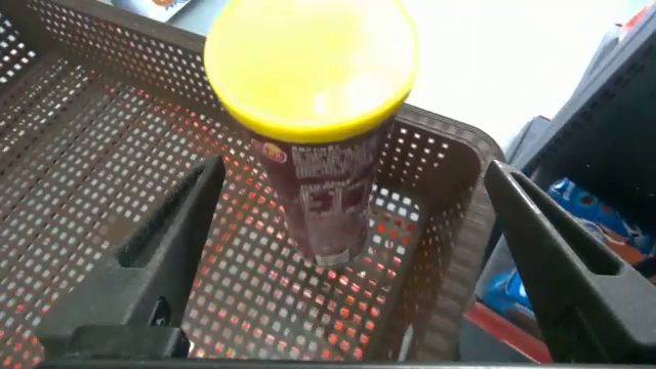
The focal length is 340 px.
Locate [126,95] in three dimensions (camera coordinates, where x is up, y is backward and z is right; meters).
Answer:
(0.107, -0.383, -0.232)

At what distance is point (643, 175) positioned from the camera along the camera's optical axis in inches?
18.26

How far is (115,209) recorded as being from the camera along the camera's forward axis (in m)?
0.33

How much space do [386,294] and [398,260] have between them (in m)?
0.03

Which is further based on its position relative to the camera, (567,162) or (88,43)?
(567,162)

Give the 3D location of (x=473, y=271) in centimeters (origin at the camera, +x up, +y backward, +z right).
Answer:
(-5.1, -20.8, 9.1)

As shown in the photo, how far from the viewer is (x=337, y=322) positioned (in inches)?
10.90

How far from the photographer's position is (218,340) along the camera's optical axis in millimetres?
277

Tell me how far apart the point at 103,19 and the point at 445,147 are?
344 mm

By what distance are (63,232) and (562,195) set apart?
64.9cm

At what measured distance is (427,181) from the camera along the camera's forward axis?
0.29m

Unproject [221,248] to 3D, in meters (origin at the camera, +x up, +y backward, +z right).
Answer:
(-0.055, -0.308, -0.097)

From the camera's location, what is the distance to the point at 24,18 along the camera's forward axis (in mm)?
364

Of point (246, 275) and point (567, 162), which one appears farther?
point (567, 162)

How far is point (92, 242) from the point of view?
12.41 inches

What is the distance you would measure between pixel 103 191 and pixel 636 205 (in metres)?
0.70

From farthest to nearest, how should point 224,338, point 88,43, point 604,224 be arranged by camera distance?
point 604,224, point 88,43, point 224,338

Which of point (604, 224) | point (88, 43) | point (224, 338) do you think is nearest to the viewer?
point (224, 338)

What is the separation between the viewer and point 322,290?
0.941 ft

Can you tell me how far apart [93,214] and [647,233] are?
0.70 m

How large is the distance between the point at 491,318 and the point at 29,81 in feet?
2.35

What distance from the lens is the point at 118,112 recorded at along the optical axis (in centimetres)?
37.3

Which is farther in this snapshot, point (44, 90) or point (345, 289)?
point (44, 90)
